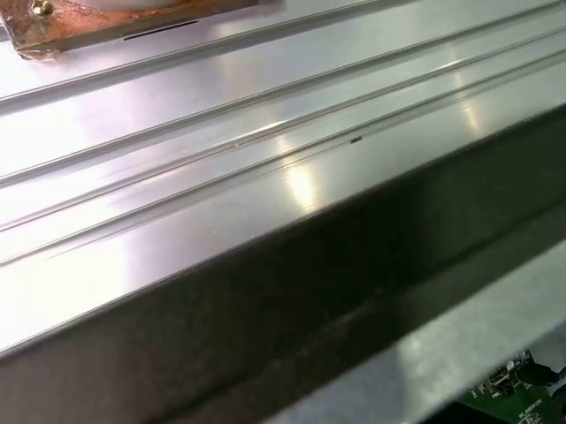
Which of these is closer to the viewer: the spot at pixel column 287, row 66 or the spot at pixel column 83, row 226? Reply in plain English.
Of the spot at pixel column 287, row 66 and the spot at pixel column 83, row 226, the shallower in depth is the spot at pixel column 83, row 226.
camera distance: the spot at pixel column 318, row 92 less than the spot at pixel column 55, row 241? Return a boolean.
False
Could you work out the distance between the spot at pixel column 280, row 111 and the slatted aluminium table @ column 222, row 176 (centimetres)? Reply in plain English.
Measured in 3D, the distance from the spot at pixel column 280, row 111 to the slatted aluminium table @ column 222, row 176 is 5.5cm.
Which object has the greater depth, the spot at pixel column 500, row 25 or the slatted aluminium table @ column 222, row 176? Reply in plain English.
Of the two, the spot at pixel column 500, row 25 and the slatted aluminium table @ column 222, row 176, the farther is the spot at pixel column 500, row 25.
Checking: how far is the spot at pixel column 409, row 117 from my camera right now (centimetres)? Reply in plain English.
The range from the camera to the spot at pixel column 409, row 117 is 23.4cm.
What's the camera depth reading for the spot at pixel column 280, row 111 (centimetres)? Reply in plain English.
The camera's distance to the spot at pixel column 280, row 111 comes out to 21.4cm.
